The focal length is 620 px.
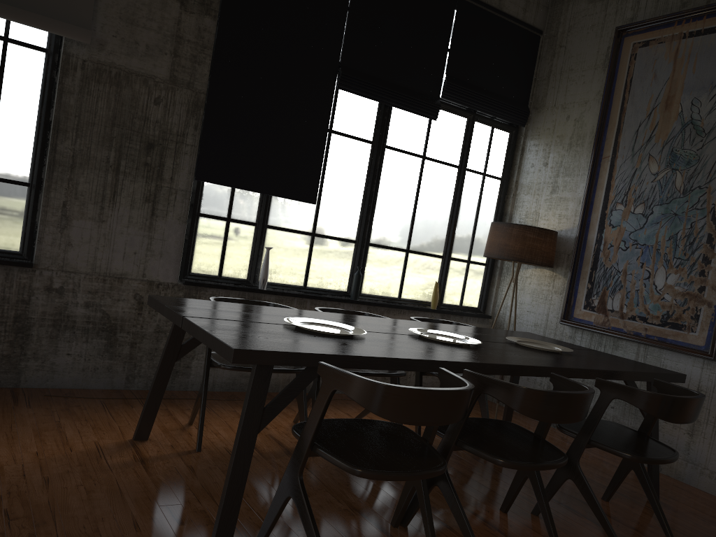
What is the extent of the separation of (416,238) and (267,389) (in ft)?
13.6

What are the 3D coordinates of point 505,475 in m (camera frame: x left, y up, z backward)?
(-1.13, -1.44, -4.77)

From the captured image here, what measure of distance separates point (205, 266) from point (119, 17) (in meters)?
2.15

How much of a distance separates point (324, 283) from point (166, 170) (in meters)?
1.92

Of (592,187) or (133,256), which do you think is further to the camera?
(592,187)

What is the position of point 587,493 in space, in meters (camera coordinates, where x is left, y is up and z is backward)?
(-1.43, -1.28, -3.87)

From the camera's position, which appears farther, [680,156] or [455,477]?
[680,156]

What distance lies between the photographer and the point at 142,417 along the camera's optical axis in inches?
165

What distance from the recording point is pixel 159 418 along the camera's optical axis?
4750mm

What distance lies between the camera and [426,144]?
22.2 ft

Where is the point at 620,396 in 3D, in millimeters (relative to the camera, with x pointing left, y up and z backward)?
(-1601, -656, -3779)

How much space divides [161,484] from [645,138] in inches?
208

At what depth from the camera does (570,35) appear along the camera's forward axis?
22.9 ft

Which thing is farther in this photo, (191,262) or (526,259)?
(526,259)

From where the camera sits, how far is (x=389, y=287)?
678cm

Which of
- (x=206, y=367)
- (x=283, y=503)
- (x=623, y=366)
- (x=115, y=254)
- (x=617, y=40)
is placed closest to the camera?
(x=283, y=503)

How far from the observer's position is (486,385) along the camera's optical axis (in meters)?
3.26

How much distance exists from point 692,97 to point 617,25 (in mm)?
1345

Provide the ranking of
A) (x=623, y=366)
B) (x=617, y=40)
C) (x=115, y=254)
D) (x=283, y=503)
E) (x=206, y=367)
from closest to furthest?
(x=283, y=503), (x=206, y=367), (x=623, y=366), (x=115, y=254), (x=617, y=40)

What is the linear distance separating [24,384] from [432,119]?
15.2 feet

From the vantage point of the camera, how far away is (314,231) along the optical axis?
6197 millimetres

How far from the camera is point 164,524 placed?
123 inches

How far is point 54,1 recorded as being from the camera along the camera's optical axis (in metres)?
4.62
